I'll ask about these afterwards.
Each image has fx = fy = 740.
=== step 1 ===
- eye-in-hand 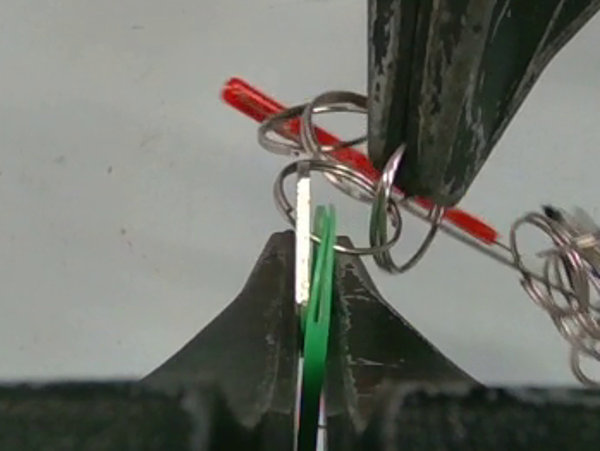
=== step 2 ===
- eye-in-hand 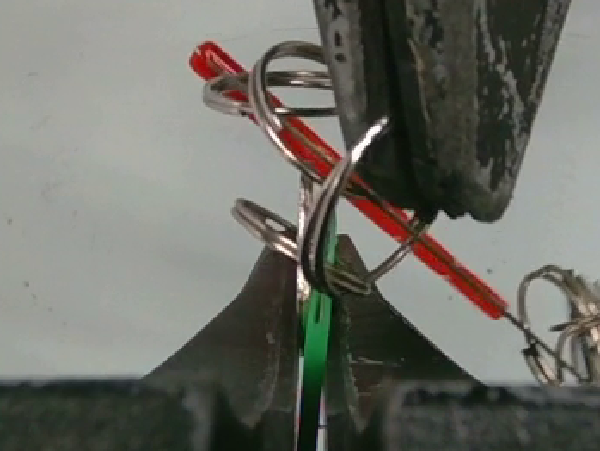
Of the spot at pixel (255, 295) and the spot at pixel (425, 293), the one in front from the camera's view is the spot at pixel (255, 295).
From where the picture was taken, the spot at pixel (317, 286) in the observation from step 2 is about 110 mm away.
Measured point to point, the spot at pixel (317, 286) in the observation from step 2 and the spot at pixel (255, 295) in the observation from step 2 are 9 mm apart.
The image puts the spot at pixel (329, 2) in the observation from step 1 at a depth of 454 mm.
